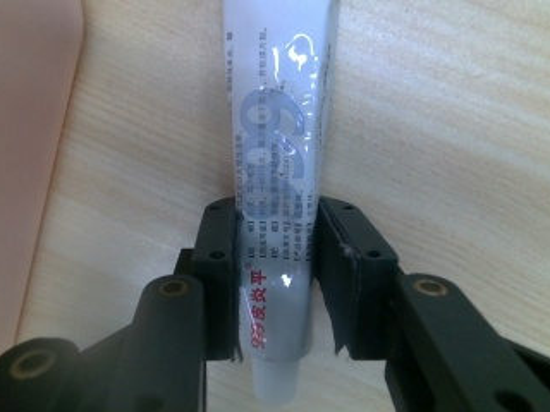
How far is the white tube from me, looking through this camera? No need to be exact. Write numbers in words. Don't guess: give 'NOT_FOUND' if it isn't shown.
nine centimetres
